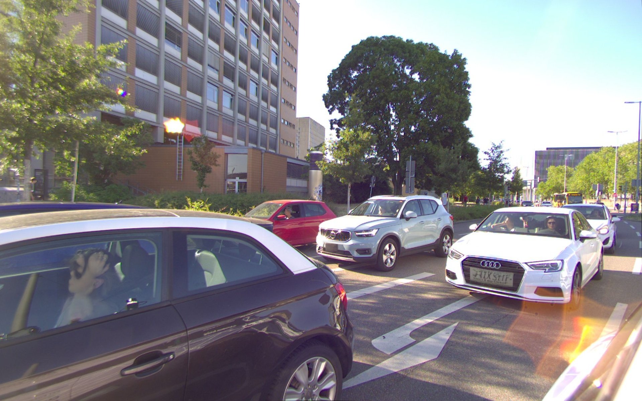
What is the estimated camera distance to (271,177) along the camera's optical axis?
3017 cm

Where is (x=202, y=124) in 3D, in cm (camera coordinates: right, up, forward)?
(-1362, 822, 3949)

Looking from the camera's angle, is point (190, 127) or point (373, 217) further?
point (190, 127)

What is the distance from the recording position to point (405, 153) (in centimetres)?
3212

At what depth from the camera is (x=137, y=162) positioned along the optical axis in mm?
25256

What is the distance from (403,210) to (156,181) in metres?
26.4

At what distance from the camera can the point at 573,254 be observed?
15.2ft

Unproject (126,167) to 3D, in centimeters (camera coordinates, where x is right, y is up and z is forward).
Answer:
(-1412, 211, 2467)

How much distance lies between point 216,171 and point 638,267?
26037mm

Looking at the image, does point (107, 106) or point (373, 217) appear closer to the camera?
point (373, 217)

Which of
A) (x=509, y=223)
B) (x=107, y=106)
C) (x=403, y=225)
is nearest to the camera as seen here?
(x=509, y=223)

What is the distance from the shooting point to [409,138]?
35627 millimetres

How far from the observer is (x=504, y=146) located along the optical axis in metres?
32.3

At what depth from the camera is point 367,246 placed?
680 cm

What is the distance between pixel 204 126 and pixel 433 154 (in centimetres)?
2626

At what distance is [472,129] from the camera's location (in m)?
34.0

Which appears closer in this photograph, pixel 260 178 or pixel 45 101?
pixel 45 101

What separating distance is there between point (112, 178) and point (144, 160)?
7.10 m

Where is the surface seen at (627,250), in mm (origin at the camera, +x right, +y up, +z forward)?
(9256, -1553, 9878)

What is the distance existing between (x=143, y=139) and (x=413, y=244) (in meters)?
23.6

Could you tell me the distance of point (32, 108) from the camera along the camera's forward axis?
304 inches

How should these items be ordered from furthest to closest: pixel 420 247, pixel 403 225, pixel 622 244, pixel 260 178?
pixel 260 178
pixel 622 244
pixel 420 247
pixel 403 225

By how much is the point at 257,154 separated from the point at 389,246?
22406 millimetres
